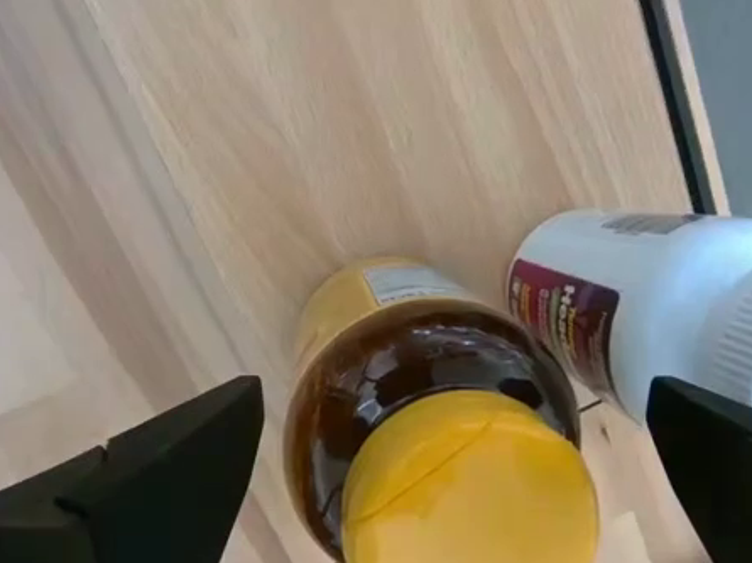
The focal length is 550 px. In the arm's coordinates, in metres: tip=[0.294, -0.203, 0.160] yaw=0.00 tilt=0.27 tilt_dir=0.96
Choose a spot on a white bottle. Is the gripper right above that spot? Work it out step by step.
White bottle: at (685, 333)
Where the gripper would land: (463, 393)
Gap right in the picture: about 0.059 m
Gap up in the picture: about 0.008 m
Picture right, in the arm's axes = (cos(yaw), sin(yaw)) = (cos(0.00), sin(0.00)) = (1.000, 0.000)
Picture up, in the arm's axes = (-sin(yaw), cos(yaw)) = (0.000, 1.000)
Move = gap right * picture right + gap up * picture up = 0.059 * (1.000, 0.000) + 0.008 * (0.000, 1.000) = (0.059, 0.008) m
Target = tip + move = (0.294, -0.203) + (0.059, 0.008) = (0.353, -0.195) m
Length of the move = sqrt(0.059^2 + 0.008^2) = 0.060 m
Lined up (within 0.02 m)? 0.060 >= 0.02, so no
